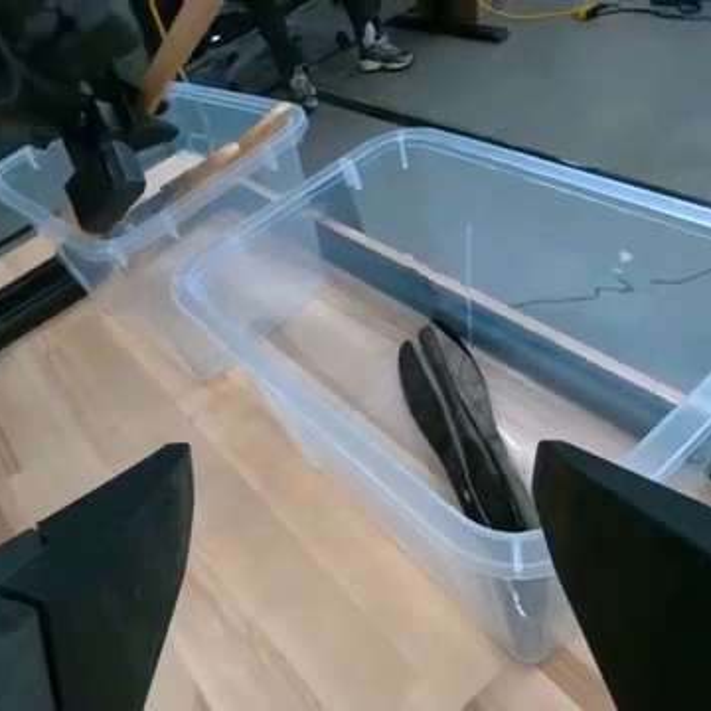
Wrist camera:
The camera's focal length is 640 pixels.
- measured fingertip distance to the black utensil at (463,427): 12.3 in
